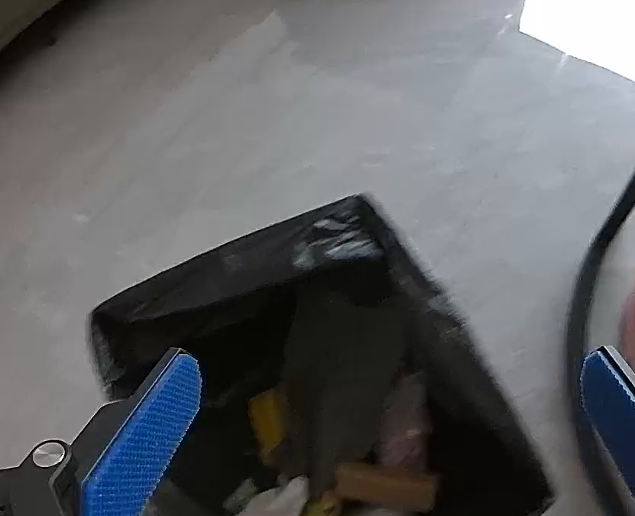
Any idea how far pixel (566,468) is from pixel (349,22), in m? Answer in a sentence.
My estimate is 0.929 m.
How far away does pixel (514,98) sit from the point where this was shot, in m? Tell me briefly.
Somewhere near 0.765 m.
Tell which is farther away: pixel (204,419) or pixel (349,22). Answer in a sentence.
Pixel (349,22) is the more distant one.
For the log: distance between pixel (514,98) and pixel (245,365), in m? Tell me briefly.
Close to 0.649 m.
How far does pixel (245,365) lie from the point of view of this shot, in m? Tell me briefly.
0.497 m, roughly.
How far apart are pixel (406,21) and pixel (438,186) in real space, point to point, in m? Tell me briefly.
About 0.465 m, straight-line.
